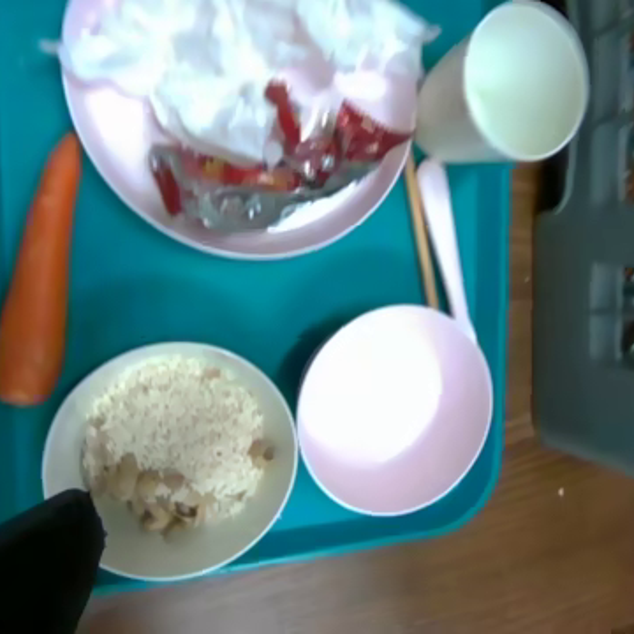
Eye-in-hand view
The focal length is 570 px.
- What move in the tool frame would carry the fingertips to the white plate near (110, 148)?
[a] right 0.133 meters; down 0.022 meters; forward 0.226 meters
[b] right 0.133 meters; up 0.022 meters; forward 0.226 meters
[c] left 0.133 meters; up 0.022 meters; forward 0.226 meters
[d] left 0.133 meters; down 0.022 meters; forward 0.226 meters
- [c] left 0.133 meters; up 0.022 meters; forward 0.226 meters
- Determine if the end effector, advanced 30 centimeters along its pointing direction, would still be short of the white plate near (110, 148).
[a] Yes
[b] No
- [b] No
